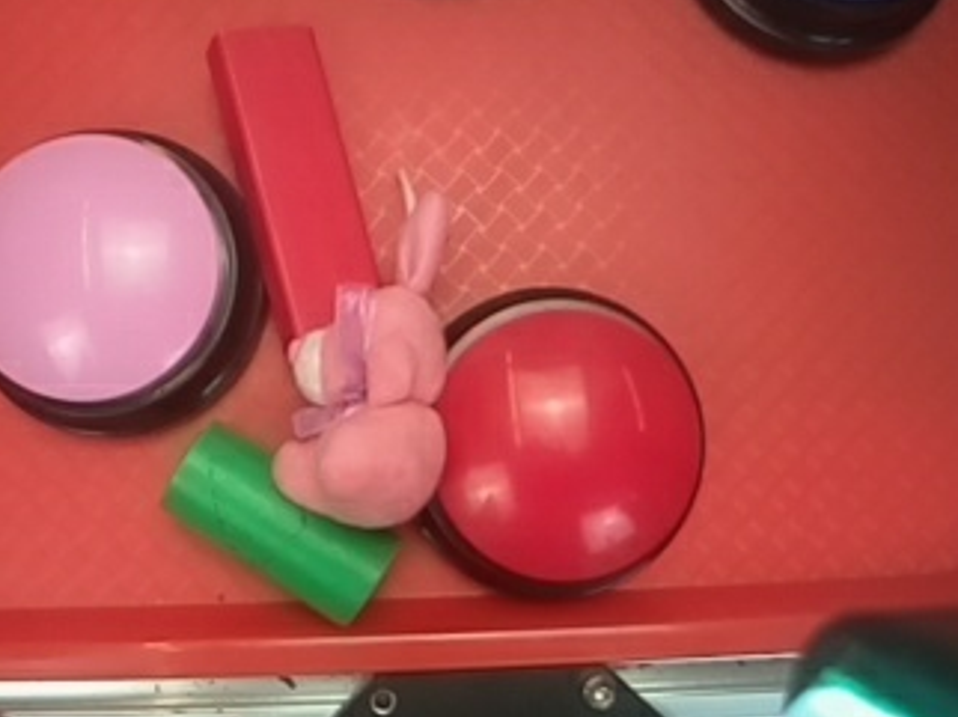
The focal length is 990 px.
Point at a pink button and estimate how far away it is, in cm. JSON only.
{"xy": [93, 269], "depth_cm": 25.1}
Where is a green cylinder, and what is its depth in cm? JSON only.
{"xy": [281, 525], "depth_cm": 25.3}
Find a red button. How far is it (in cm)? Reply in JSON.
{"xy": [563, 441], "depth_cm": 25.1}
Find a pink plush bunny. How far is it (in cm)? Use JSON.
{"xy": [361, 423], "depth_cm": 22.8}
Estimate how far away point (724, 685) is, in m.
0.275
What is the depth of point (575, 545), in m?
0.251
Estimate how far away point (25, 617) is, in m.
0.276
